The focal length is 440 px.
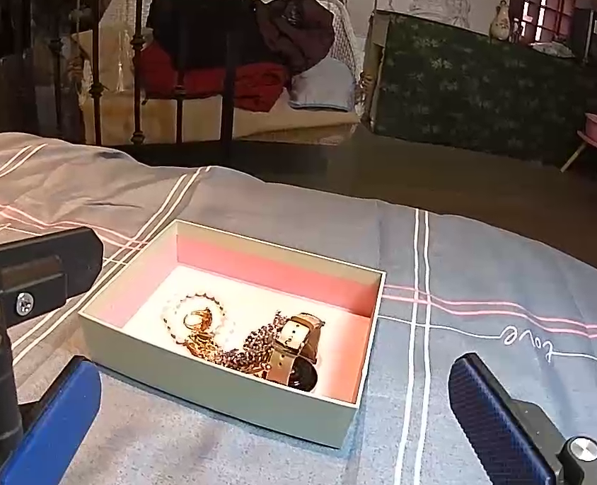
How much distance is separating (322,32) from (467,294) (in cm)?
167.7

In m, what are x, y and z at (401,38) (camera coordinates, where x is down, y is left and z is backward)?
(-1.141, -0.594, -2.219)

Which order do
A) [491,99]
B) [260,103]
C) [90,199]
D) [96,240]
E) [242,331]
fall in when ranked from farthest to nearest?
[491,99], [260,103], [90,199], [242,331], [96,240]

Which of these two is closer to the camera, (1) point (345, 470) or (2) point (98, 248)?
(2) point (98, 248)

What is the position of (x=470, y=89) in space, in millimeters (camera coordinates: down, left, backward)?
(-906, -1041, -2360)

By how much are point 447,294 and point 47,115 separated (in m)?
1.663

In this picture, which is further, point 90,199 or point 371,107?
point 371,107

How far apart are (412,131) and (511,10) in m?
1.232

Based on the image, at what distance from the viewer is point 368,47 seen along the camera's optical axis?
2484mm

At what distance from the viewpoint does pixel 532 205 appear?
1.965m

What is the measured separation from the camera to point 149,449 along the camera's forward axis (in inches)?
9.51

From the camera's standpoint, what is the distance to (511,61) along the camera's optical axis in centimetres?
228.0

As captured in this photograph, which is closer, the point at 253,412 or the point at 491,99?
the point at 253,412

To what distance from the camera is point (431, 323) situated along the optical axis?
38.6cm

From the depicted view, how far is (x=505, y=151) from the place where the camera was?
8.362ft

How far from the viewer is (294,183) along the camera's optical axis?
1826 millimetres

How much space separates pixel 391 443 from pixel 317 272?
0.163 meters

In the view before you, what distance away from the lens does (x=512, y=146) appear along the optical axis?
2.534 m

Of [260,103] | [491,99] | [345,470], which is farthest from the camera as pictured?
[491,99]

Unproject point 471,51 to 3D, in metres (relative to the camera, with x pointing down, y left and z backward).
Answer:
(-1.113, -1.035, -2.248)

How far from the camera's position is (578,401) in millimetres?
312

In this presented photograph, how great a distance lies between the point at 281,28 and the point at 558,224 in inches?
60.70

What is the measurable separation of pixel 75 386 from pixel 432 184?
2.060 metres
